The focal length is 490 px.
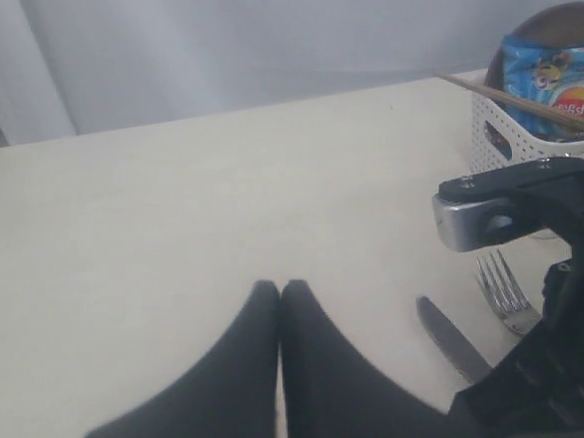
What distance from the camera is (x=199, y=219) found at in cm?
47.5

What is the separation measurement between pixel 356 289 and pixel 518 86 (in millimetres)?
225

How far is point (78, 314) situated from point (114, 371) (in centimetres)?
7.2

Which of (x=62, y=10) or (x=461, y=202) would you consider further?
(x=62, y=10)

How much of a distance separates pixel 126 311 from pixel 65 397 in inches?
2.92

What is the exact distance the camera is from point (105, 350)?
0.36 m

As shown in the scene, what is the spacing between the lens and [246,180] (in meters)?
0.52

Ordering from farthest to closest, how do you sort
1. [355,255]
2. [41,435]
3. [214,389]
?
[355,255] > [41,435] > [214,389]

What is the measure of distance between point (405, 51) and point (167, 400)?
2.472 feet

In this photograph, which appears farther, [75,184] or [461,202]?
[75,184]

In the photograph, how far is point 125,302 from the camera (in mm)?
398

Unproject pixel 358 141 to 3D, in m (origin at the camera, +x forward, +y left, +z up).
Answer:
(0.564, -0.077, 0.090)

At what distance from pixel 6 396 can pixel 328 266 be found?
0.25m

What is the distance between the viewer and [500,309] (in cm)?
34.7

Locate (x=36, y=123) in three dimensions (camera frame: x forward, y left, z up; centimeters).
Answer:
(69.6, 36.5, 13.7)

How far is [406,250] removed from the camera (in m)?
0.41

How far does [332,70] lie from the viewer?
744 millimetres

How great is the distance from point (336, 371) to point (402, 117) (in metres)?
0.56

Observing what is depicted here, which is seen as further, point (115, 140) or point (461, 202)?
point (115, 140)

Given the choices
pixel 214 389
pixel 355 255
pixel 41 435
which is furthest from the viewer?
pixel 355 255

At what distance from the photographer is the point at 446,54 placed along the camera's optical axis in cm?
75.3

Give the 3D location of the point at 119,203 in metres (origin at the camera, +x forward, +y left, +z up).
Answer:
(0.513, 0.181, 0.017)

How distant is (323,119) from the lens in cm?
61.6
